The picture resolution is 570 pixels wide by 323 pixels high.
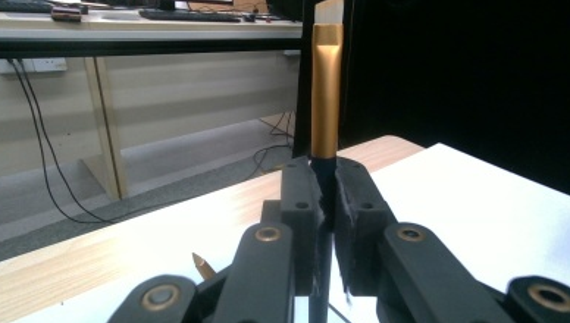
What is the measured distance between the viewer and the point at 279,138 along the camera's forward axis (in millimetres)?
2192

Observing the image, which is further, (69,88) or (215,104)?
(215,104)

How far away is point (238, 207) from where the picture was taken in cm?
39.7

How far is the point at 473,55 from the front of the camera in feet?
3.752

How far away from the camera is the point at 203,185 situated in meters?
1.658

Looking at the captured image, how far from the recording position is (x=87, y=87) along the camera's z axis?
1.138m

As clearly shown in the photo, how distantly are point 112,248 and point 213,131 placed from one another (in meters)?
1.706

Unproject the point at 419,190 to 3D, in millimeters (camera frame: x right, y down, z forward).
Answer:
(189, 40, 443)

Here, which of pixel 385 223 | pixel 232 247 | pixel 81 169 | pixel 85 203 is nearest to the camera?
pixel 385 223

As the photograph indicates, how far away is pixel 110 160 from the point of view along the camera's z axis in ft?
4.359

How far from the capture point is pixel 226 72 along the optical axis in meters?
1.543

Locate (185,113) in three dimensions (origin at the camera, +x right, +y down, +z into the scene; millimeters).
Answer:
(-460, -221, 1491)

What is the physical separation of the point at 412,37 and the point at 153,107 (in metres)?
1.136

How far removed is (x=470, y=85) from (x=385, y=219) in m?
1.319

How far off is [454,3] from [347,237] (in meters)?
1.391

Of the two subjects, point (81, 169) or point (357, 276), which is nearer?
point (357, 276)

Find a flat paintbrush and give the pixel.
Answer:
(328, 91)

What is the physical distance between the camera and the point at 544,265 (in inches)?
12.95
